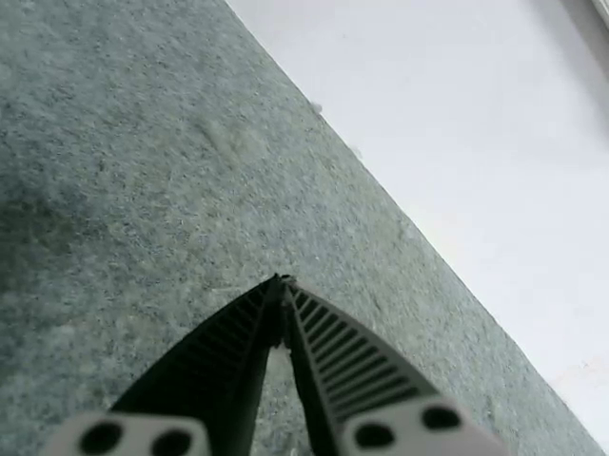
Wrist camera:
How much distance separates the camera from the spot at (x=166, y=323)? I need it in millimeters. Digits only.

196

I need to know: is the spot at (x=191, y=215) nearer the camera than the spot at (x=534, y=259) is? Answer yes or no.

Yes.

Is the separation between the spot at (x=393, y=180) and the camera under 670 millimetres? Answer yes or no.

Yes.

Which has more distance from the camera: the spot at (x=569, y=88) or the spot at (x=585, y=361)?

spot at (x=585, y=361)

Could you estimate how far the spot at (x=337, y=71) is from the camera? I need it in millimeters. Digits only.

407

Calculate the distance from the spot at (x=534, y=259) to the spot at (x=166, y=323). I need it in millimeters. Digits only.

409

